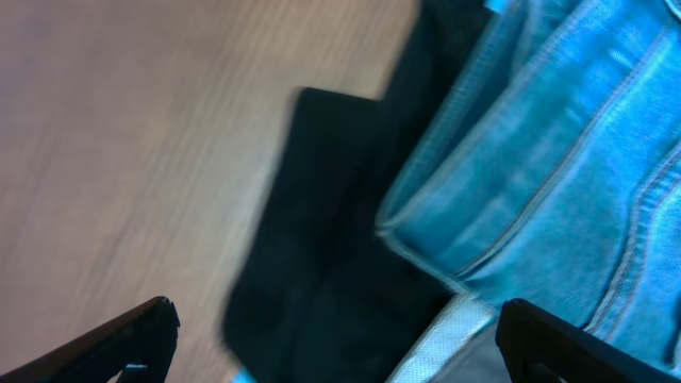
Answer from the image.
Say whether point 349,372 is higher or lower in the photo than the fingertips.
lower
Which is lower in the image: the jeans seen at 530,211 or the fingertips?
the fingertips
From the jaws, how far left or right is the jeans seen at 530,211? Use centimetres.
right: 9.9 cm
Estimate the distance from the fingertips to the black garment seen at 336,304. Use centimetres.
~11.2 cm
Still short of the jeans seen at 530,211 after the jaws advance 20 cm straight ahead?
no
